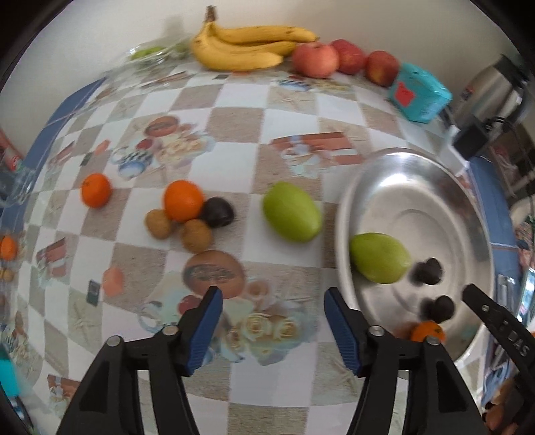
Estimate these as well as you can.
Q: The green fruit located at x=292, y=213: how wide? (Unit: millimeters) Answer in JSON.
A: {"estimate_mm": 47}
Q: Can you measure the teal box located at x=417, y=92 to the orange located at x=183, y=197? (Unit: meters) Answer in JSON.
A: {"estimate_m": 0.344}
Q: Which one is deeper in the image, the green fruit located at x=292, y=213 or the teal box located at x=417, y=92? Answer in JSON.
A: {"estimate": "teal box"}
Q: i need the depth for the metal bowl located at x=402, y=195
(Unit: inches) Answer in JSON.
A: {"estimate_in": 7.4}
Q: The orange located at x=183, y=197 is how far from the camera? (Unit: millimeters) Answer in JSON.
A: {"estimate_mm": 145}
